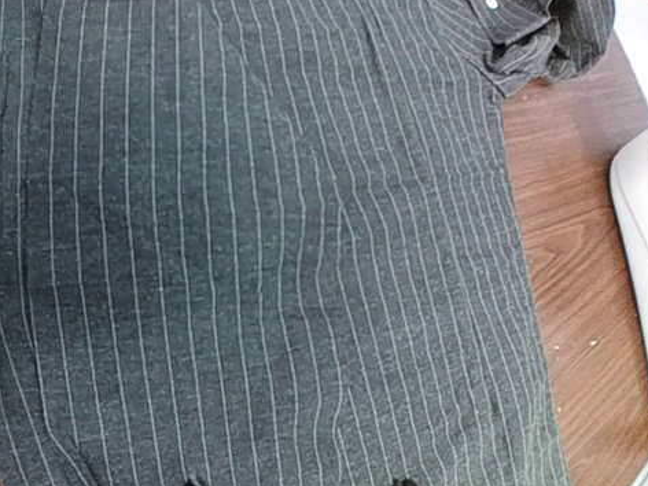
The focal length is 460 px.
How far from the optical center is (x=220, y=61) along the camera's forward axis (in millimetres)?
228

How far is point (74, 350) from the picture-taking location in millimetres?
172

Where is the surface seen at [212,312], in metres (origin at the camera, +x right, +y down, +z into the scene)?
(-0.050, 0.031, 0.203)

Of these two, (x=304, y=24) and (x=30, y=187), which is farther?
(x=304, y=24)

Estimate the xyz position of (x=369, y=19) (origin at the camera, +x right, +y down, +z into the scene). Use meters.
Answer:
(0.033, -0.152, 0.291)

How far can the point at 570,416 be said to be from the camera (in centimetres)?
32.4

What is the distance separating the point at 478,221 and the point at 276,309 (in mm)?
160

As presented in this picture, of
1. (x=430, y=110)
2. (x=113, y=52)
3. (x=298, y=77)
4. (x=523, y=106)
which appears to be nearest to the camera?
(x=113, y=52)

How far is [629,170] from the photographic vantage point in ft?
1.254

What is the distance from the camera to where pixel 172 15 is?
0.726 ft

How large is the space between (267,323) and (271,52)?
14.9 centimetres

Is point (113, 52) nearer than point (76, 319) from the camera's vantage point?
No

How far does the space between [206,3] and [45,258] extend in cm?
16.5

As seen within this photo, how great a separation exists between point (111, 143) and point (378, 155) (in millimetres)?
149

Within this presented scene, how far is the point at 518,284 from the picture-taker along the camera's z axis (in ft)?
1.022

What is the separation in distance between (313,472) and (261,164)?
15.7 centimetres

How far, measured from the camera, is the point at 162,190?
0.663ft

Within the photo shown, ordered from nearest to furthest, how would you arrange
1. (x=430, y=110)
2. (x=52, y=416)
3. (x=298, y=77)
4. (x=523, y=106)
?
1. (x=52, y=416)
2. (x=298, y=77)
3. (x=430, y=110)
4. (x=523, y=106)

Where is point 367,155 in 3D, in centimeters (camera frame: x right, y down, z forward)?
(2.5, -5.1, 26.5)

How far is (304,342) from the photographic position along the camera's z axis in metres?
0.222

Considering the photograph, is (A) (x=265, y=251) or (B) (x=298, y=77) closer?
(A) (x=265, y=251)

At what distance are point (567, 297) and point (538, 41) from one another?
220mm

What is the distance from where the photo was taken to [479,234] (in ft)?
0.986
